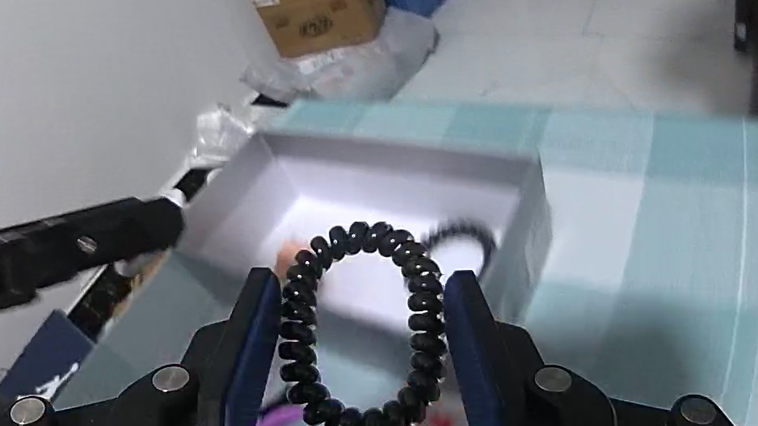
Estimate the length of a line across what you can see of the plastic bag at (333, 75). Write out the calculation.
Real size ≈ 43.0 cm
Endpoints: (276, 99), (436, 34)
Apparent size = √((436 - 276)² + (99 - 34)²) = 173 px
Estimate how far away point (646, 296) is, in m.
0.20
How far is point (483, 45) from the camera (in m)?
1.21
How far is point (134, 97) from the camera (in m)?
1.00
